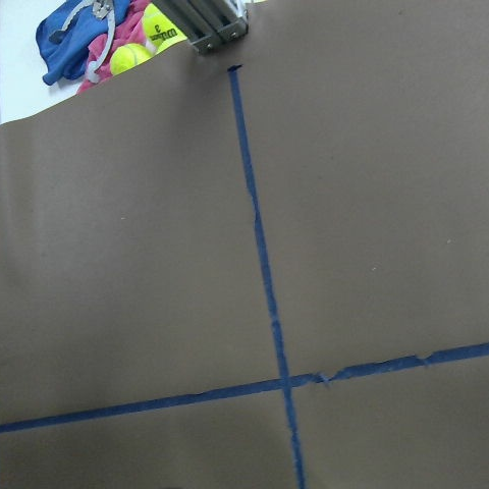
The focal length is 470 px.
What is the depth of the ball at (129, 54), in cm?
66.3
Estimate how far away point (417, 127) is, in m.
0.436
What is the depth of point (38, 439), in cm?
55.1
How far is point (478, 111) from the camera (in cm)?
41.7
